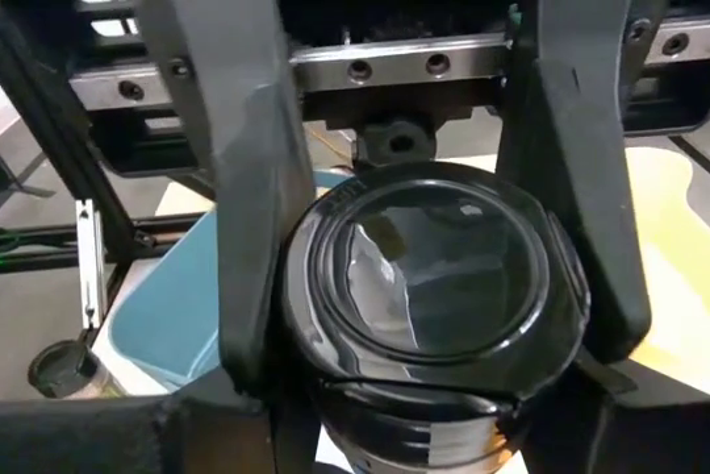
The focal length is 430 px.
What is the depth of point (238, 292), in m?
0.064
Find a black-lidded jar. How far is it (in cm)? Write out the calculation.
Location: (434, 295)
Edges: (285, 315), (586, 319)
Apparent size = √((586 − 285)² + (319 − 315)²) = 301 px
True size ≈ 3.9 cm
Distance from the camera = focal length × true size / apparent size = 430 × 3.9 / 301 = 5.6 cm
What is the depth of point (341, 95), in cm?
11.9
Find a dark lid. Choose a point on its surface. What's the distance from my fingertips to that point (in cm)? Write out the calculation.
Where the fingertips would meet: at (414, 310), depth ≈ 10.9 cm
Dark lid: at (66, 364), depth ≈ 34.1 cm
Ahead = object depth − fingertip depth = 34.1 − 10.9 = 23.2 cm
Right of the fingertips ≈ -25.9 cm
Down from the fingertips ≈ 8.4 cm
Straight-line distance = √(ahead² + right² + down²) = √(23.2² + (-25.9)² + 8.4²) = 35.8 cm
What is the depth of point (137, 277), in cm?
55.3
